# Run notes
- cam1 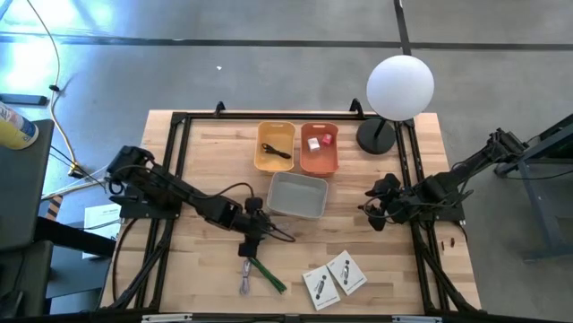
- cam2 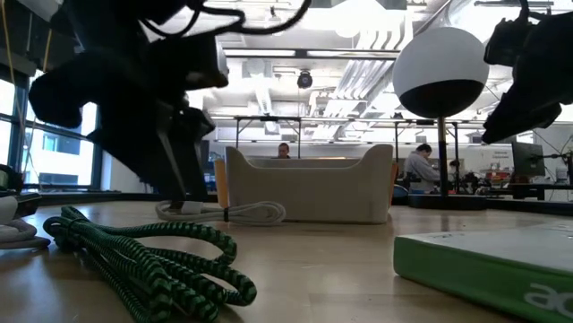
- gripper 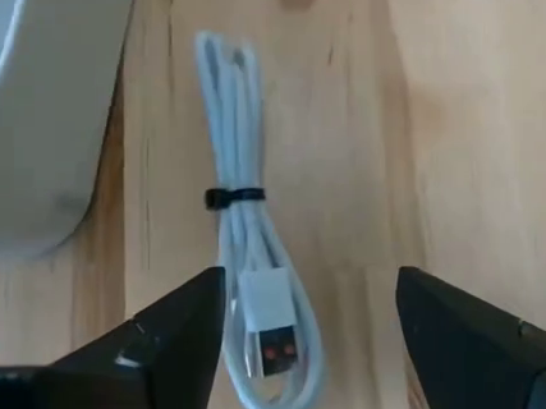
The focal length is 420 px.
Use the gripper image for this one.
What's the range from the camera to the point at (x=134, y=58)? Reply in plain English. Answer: About 15.1 cm from the camera.
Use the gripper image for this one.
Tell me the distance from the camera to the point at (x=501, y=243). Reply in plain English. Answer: 13.2 cm from the camera.
